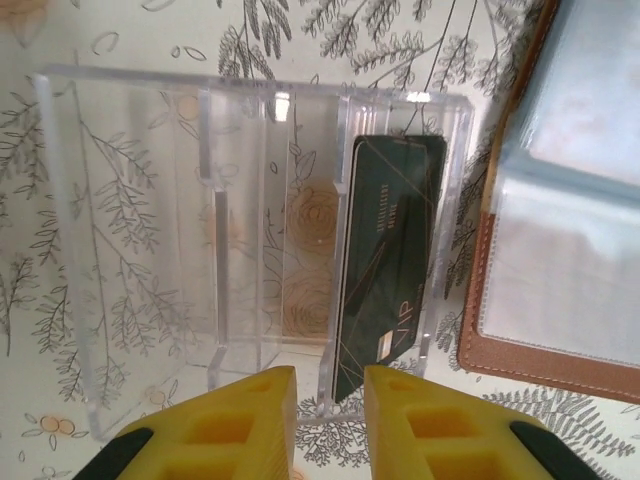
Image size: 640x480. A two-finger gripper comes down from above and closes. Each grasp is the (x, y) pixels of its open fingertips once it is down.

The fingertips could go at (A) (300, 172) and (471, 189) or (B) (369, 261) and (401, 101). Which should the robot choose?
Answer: A

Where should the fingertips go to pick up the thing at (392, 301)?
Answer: [[313, 215], [448, 226]]

